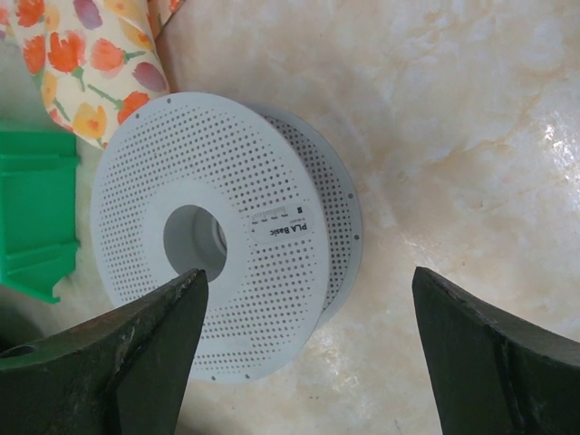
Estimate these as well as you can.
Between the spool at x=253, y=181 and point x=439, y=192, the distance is 122 mm.
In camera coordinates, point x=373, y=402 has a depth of 298 mm.
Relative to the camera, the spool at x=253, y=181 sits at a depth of 241 mm.
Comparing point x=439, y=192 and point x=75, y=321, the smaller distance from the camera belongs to point x=439, y=192.
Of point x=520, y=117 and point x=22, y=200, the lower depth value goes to point x=520, y=117.
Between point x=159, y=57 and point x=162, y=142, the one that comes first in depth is point x=162, y=142.
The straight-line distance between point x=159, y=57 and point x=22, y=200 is 178 mm.
